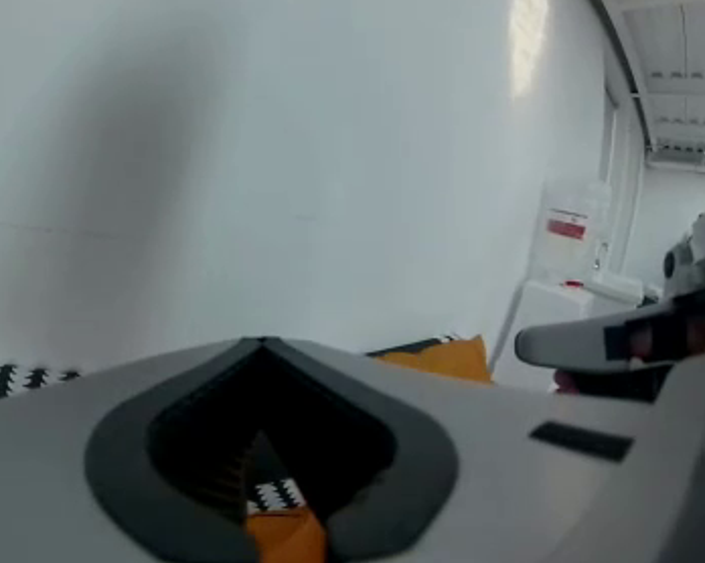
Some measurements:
Quick one: the spot at column 57, row 79 or the spot at column 1, row 290, which is farther out from the camera?
the spot at column 1, row 290
How far off is the spot at column 414, row 282 from whoever took this picture? (in centimeters)
approx. 81.7cm
Out of the spot at column 209, row 116 and the spot at column 227, row 308, which is closer in?
the spot at column 209, row 116
How far is the spot at column 286, row 45 from where the picture was taken? (in centimeters)
approx. 40.5cm
Give the depth of the spot at column 159, row 296 relative to the camera. (in centimeters)
approx. 43.8cm
What's the as-the-crow-flies distance from the spot at column 227, row 308 to the spot at column 1, row 290? (in centimeters)
approx. 38.4cm
